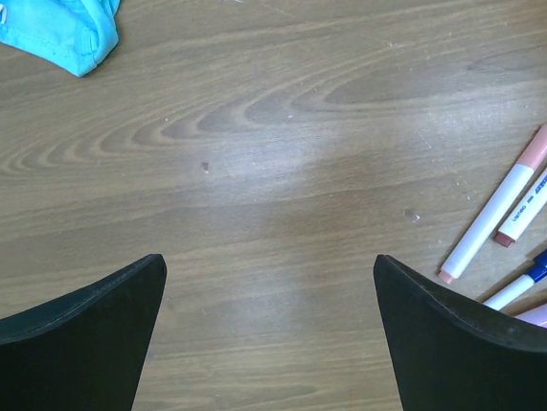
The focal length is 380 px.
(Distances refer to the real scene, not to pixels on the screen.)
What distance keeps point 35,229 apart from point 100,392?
250mm

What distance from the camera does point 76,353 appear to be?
0.088 metres

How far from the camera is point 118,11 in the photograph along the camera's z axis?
273 millimetres

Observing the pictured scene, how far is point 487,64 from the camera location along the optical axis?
24.5 centimetres

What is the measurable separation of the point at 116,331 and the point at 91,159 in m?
0.215

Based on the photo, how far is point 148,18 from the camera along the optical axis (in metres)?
0.271

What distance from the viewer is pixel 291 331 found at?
28.2 cm

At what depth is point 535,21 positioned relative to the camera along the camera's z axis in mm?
238

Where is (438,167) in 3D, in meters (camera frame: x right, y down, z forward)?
(0.114, -0.026, 0.256)

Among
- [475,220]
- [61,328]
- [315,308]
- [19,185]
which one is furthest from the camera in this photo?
[19,185]

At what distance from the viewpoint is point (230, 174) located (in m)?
0.276

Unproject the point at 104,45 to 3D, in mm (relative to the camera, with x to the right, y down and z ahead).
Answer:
(-116, -110, 263)

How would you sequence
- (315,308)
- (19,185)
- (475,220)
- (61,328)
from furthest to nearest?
(19,185) > (315,308) > (475,220) > (61,328)

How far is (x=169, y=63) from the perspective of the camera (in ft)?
0.895

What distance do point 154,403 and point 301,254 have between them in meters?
0.177

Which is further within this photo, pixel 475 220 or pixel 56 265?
pixel 56 265

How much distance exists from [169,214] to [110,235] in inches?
2.02

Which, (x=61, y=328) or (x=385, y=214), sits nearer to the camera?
(x=61, y=328)

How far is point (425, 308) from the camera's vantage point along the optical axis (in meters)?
0.095

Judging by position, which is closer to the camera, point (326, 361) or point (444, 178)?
point (444, 178)

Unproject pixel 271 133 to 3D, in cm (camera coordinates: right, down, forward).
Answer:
(-0.1, -5.1, 26.8)

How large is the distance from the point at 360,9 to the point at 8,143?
0.923 feet

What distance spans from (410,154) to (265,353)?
183mm
